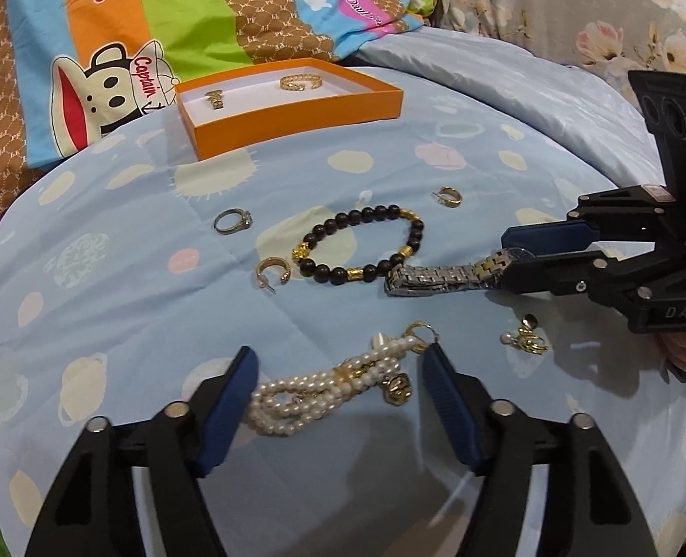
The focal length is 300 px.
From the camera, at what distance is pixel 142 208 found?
175mm

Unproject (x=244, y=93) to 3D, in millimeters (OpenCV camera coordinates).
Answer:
(-126, -236, 318)

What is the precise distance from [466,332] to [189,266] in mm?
147

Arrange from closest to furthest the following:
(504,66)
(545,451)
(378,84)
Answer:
1. (545,451)
2. (378,84)
3. (504,66)

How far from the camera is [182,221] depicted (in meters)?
0.168

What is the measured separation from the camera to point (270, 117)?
21.2cm

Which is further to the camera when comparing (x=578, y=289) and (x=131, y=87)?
(x=131, y=87)

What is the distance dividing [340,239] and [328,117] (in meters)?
0.141

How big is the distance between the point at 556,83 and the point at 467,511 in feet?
3.056

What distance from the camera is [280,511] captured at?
84 millimetres

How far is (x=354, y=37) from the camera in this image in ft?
1.452

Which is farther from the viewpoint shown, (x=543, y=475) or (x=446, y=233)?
(x=446, y=233)

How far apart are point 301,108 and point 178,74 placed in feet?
1.039

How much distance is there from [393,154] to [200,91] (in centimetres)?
28.4

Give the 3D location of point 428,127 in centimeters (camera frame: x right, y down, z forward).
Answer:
(8.7, -15.1, 26.8)

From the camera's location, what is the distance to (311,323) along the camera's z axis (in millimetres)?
134

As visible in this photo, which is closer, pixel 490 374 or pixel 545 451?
pixel 545 451

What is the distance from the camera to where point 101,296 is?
130 mm

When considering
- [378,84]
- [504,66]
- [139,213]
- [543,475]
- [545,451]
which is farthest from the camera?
[504,66]

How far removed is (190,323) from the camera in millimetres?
128

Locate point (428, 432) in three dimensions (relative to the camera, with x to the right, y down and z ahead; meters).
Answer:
(0.034, 0.062, 0.106)

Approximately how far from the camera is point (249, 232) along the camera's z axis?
0.165 meters

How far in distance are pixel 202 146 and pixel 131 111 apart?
0.807 ft
